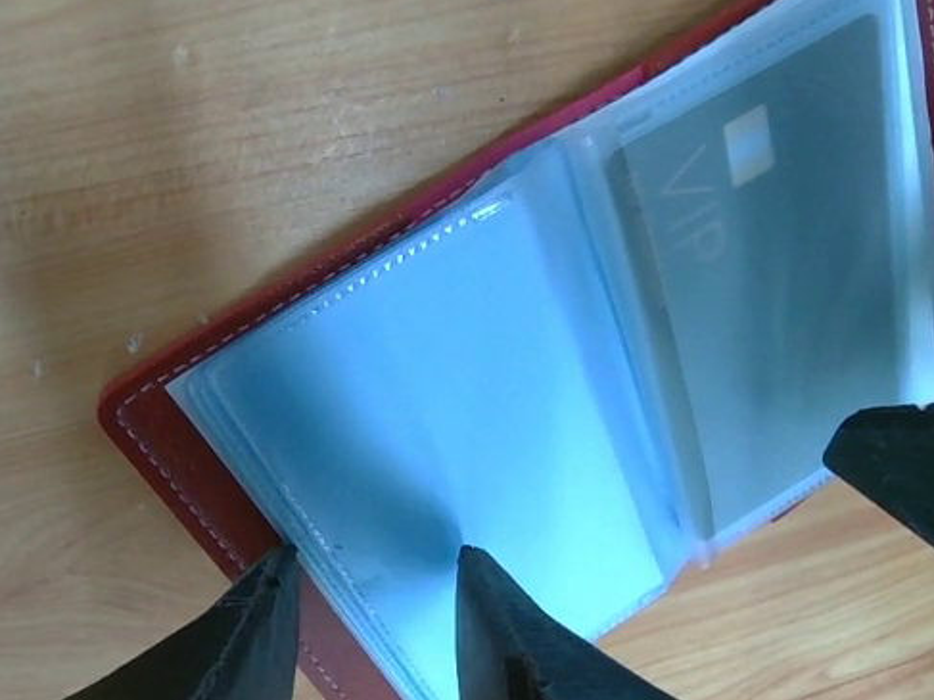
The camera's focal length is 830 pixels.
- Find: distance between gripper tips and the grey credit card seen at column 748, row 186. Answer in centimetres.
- 9.1cm
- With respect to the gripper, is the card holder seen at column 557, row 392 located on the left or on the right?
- Right
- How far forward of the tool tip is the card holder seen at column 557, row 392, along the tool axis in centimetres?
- 2.1cm
